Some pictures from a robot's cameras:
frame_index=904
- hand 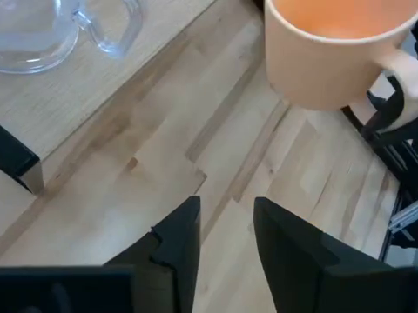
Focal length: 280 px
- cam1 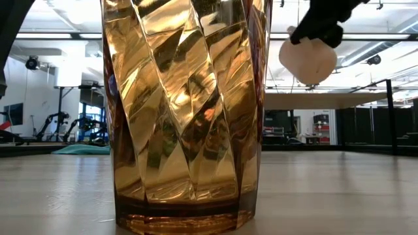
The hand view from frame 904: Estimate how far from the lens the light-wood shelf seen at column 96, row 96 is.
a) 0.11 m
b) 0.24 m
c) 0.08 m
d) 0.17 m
d
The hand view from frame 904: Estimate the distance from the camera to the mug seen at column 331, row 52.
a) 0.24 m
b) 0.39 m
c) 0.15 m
c
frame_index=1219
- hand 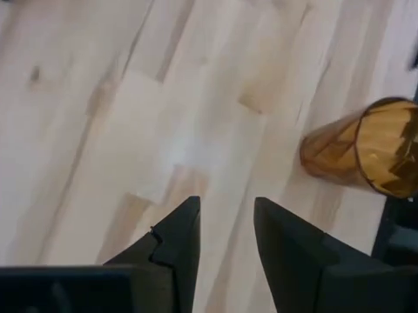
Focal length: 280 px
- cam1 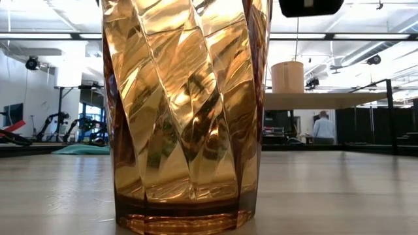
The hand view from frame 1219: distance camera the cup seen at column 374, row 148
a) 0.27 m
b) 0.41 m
a
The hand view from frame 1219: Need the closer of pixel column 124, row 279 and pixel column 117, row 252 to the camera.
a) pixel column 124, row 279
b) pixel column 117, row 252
a
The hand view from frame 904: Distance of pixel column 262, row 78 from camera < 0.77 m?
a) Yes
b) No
a
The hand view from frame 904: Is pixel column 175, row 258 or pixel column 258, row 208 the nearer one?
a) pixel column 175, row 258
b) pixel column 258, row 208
a
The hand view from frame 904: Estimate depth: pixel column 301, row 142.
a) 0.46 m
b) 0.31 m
a
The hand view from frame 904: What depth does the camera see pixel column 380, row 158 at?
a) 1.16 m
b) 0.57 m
b
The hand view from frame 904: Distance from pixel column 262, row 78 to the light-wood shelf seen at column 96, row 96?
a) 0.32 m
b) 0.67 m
a
